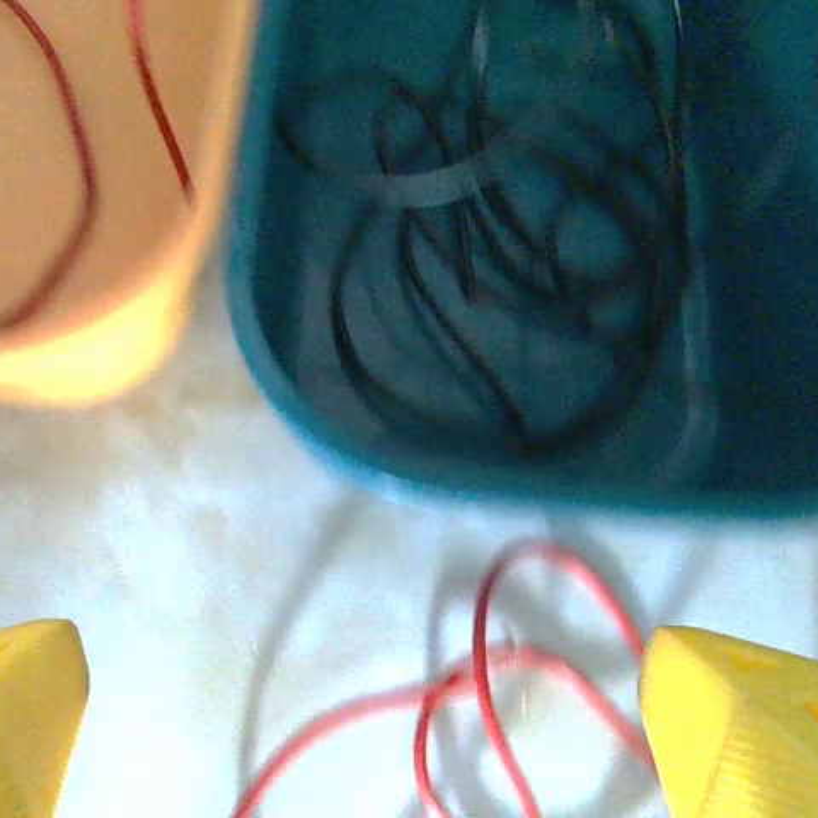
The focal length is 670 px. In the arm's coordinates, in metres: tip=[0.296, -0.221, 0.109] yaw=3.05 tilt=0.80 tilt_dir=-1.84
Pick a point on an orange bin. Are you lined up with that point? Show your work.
Orange bin: pixel (46, 365)
Spot straight below the gripper: (298, 652)
Offset right in the picture ≈ -0.056 m
Offset up in the picture ≈ 0.053 m
Picture right, in the arm's axes = (cos(yaw), sin(yaw)) = (cos(3.05), sin(3.05)) = (-0.996, 0.091)
Picture up, in the arm's axes = (-sin(yaw), cos(yaw)) = (-0.091, -0.996)
Move = offset right · picture right + offset up · picture up = -0.056 · (-0.996, 0.091) + 0.053 · (-0.091, -0.996) = (0.051, -0.058) m
Target = tip + move = (0.296, -0.221) + (0.051, -0.058) = (0.347, -0.279) m
Distance to move = √(0.051² + (-0.058)²) = 0.077 m
Lined up (within 0.02 m)? 0.077 ≥ 0.02, so no
